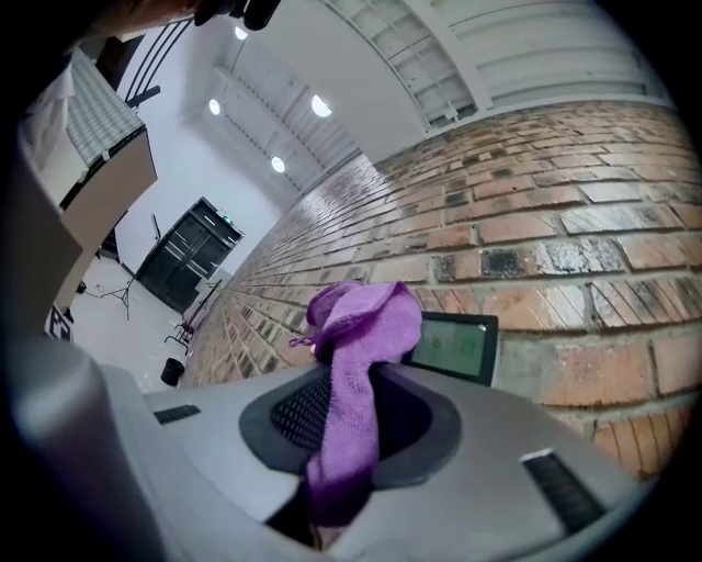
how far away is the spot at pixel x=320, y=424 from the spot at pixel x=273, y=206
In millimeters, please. 6478mm.
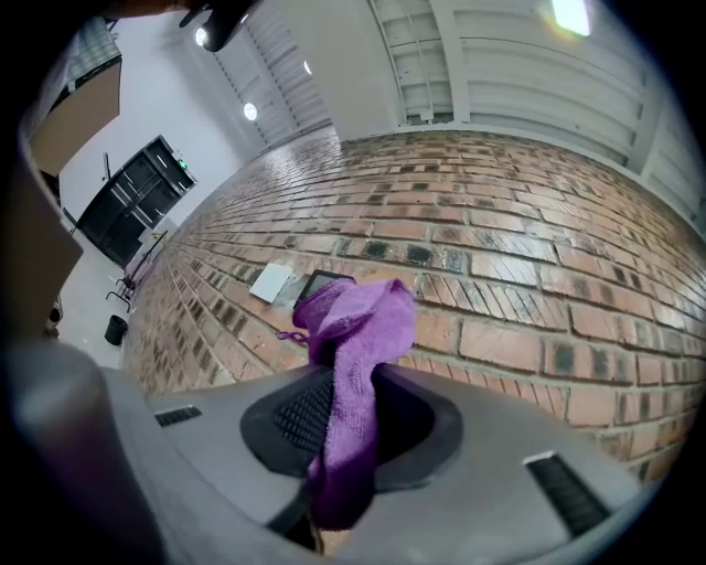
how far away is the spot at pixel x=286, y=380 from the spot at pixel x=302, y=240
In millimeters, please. 391mm.
